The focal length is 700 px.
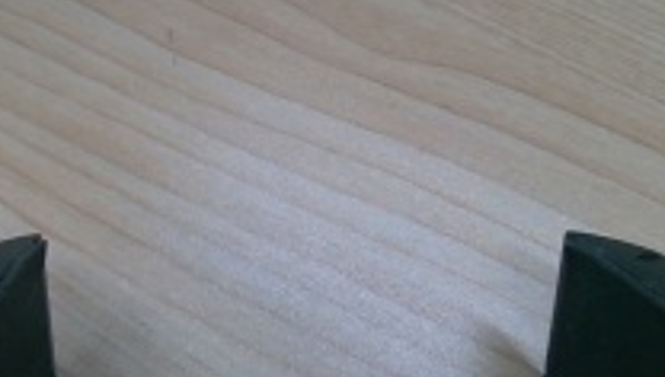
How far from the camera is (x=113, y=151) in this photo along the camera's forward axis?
0.122 m

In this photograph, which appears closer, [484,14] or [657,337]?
[657,337]

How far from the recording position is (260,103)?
0.132 m

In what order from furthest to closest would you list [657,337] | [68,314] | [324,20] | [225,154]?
1. [324,20]
2. [225,154]
3. [68,314]
4. [657,337]

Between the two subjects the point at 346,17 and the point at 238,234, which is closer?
the point at 238,234

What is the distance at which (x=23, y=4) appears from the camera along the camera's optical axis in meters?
0.139

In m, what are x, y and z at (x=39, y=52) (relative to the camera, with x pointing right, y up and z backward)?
(-0.058, 0.027, -0.132)

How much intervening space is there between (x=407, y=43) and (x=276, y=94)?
30 millimetres

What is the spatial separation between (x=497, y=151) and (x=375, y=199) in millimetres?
26

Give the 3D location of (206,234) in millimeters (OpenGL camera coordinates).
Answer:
(-21, -8, -116)

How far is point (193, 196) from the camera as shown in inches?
4.71

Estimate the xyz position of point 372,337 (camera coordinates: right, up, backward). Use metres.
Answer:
(0.006, -0.023, -0.110)

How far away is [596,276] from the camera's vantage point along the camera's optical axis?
0.084 meters

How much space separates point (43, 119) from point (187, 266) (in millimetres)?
41

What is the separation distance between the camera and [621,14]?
158mm

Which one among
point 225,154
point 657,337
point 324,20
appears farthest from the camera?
point 324,20

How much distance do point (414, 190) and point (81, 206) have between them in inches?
2.29

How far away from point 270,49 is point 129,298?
0.194ft

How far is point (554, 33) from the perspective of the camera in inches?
6.00

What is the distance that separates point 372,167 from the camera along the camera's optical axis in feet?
0.419

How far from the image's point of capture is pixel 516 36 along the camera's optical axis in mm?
151

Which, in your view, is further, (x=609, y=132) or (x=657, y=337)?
(x=609, y=132)
